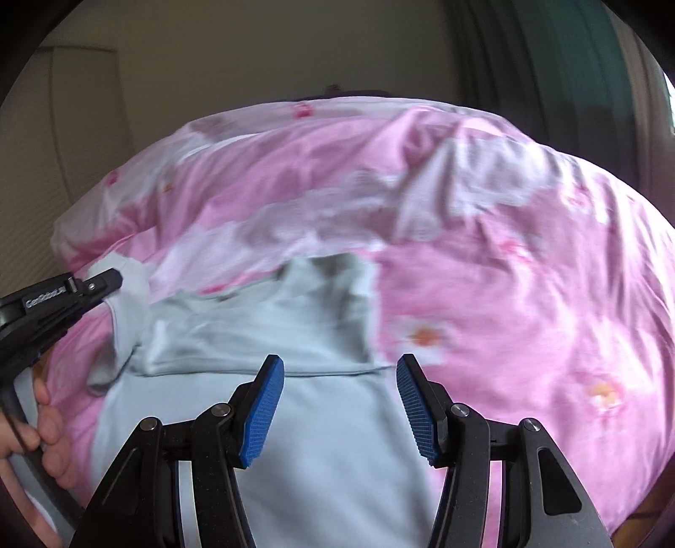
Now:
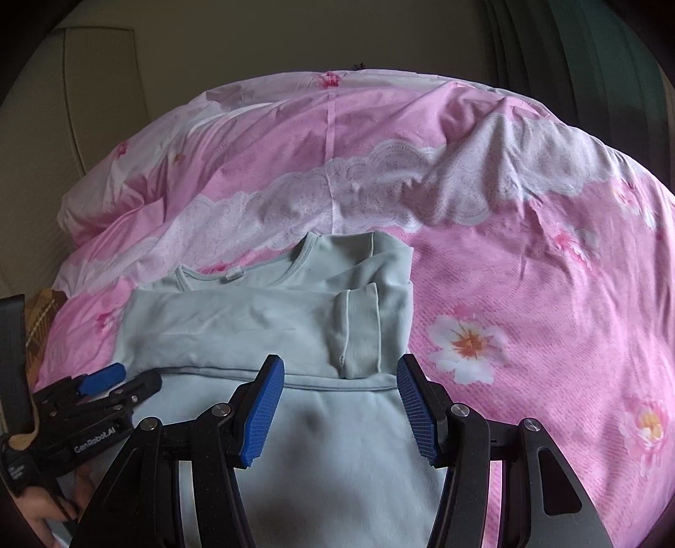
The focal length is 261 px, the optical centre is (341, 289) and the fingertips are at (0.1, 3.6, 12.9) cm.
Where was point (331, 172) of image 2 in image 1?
[308, 202]
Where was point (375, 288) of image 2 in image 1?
[346, 298]
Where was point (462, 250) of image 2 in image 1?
[418, 262]
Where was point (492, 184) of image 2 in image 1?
[444, 204]
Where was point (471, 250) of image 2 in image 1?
[426, 262]
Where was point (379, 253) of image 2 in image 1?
[349, 270]
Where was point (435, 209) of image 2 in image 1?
[395, 230]
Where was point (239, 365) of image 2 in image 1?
[237, 365]
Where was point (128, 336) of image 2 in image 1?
[135, 349]
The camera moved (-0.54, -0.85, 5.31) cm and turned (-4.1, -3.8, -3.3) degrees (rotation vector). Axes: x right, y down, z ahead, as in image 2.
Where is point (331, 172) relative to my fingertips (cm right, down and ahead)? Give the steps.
Same point in image 1: (308, 202)
Lens distortion: small
With the camera's turn undone = (308, 202) rotated by (4.1, 3.8, 3.3) degrees = (331, 180)
Disparity in y = 180 - 172 = 8 px, too small to triangulate
Depth ~ 30.1 cm
Right of the camera ~ -1.2 cm
Down from the camera ~ -14.6 cm
Offset = (right, down, depth) - fingertips = (-1.2, -14.6, 30.1) - (0.1, 3.6, 12.9) = (-1.3, -18.2, 17.2) cm
Would closing now pinch that exact spot? no
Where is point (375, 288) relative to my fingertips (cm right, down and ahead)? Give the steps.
Same point in image 1: (346, 298)
Lens distortion: small
With the camera's turn undone = (346, 298) rotated by (4.1, 3.8, 3.3) degrees = (363, 280)
Disparity in x = 363 - 375 = -12 px
Pixels from centre = 363 - 341 = 22 px
Depth = (focal length * move right - pixels from centre * move ahead) / disparity = (261 * (-0.54) - 22 * 5.31) / (-12) = (-140.94 - 116.82) / (-12) = -257.76 / (-12) = 21.5 cm
Right of the camera = (x - centre x) * depth / focal length = (375 - 341) * 21.5 / 261 = 2.8 cm
Down from the camera = (y - centre y) * depth / focal length = (288 - 289) * 21.5 / 261 = -0.1 cm
Offset = (right, down, depth) - fingertips = (2.8, -0.1, 21.5) - (0.1, 3.6, 12.9) = (2.7, -3.7, 8.6) cm
Would closing now pinch that exact spot? no
